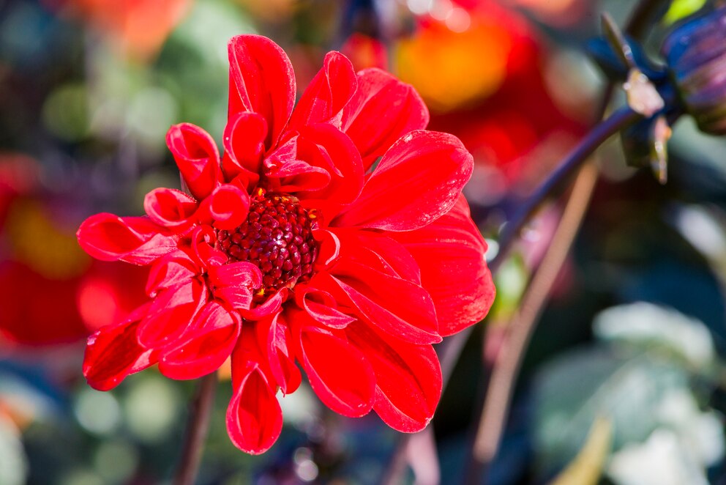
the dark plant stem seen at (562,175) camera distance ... 9.4 inches
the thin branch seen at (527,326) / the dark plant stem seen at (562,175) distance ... 2.2 inches
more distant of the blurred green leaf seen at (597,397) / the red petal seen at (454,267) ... the blurred green leaf
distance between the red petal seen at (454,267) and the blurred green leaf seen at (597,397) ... 4.8 inches
